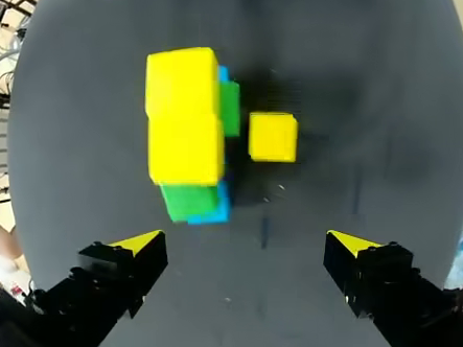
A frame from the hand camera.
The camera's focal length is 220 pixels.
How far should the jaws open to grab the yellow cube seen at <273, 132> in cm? 3.2 centimeters
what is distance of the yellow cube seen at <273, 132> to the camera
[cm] 14.9 centimeters
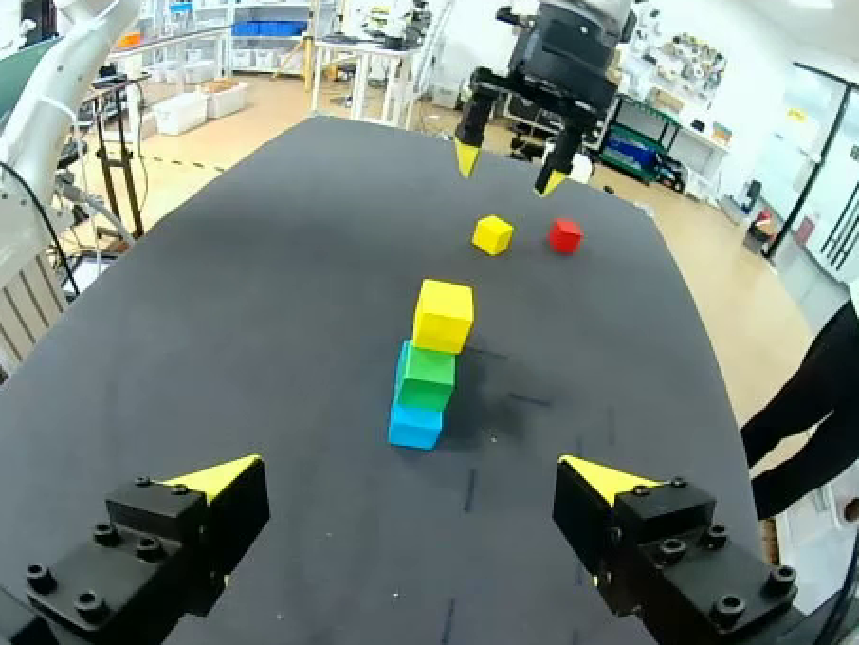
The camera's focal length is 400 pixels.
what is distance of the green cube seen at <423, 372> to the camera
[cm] 23.3 centimeters
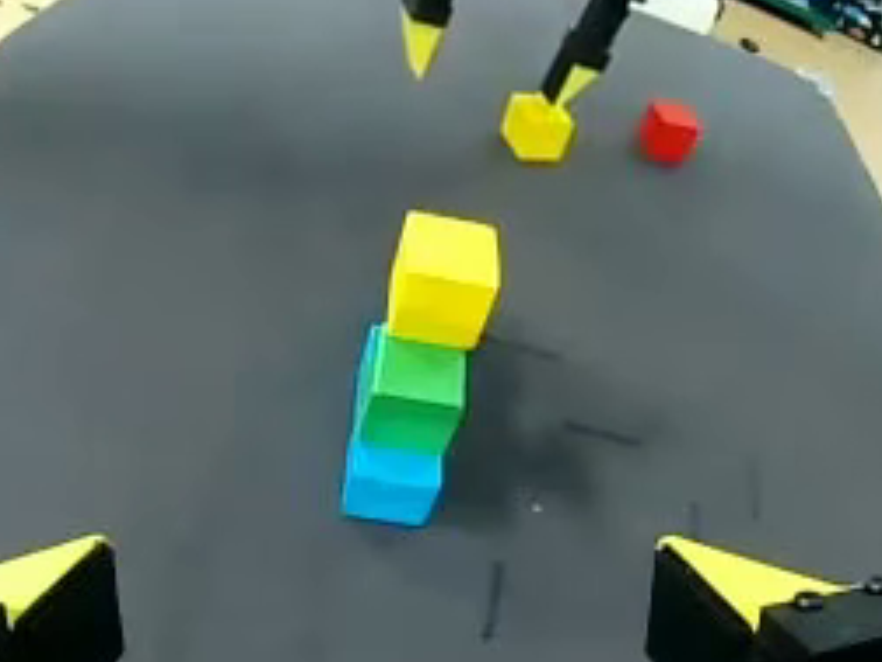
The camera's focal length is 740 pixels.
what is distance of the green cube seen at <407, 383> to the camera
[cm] 23.3 centimeters
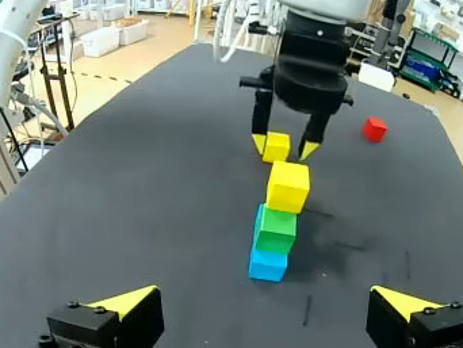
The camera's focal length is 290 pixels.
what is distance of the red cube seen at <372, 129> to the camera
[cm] 46.7 centimeters
